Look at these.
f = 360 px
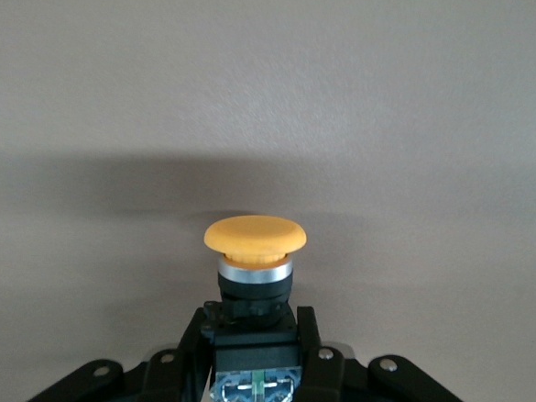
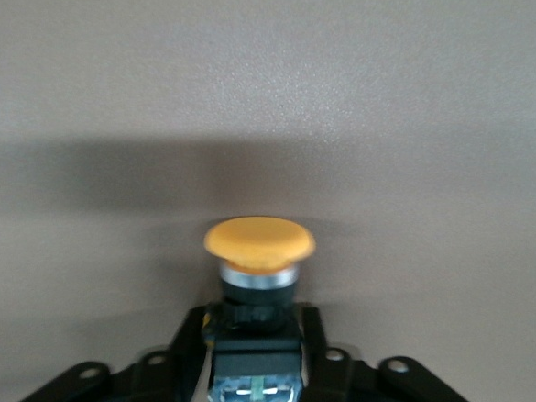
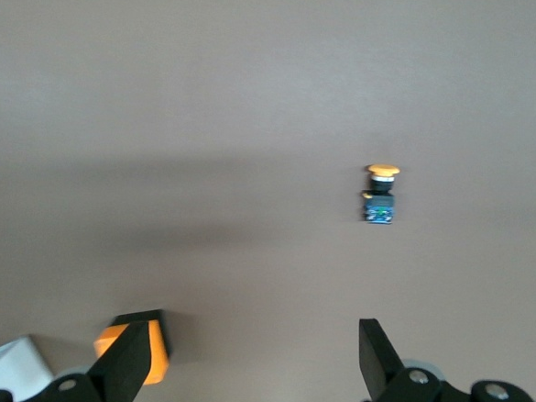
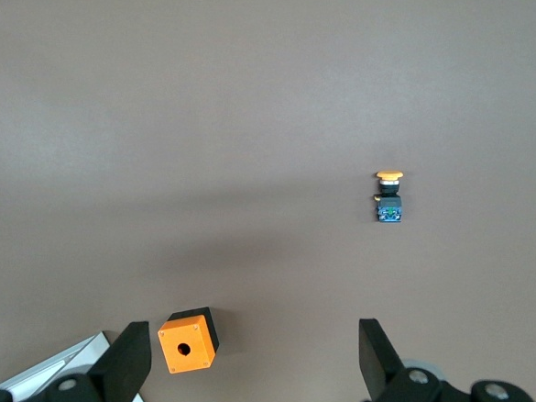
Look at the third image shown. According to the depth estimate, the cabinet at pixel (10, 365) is 50.0 cm from the camera.
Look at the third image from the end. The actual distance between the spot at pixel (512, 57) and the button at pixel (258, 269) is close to 13.5 cm.
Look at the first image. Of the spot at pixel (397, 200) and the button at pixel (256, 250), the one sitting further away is the spot at pixel (397, 200).
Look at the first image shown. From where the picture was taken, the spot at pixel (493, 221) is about 19.3 cm away.
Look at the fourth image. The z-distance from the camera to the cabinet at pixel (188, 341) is 58.1 cm.
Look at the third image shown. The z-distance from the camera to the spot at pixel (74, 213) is 51.0 cm.
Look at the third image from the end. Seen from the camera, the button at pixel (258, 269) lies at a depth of 13.3 cm.
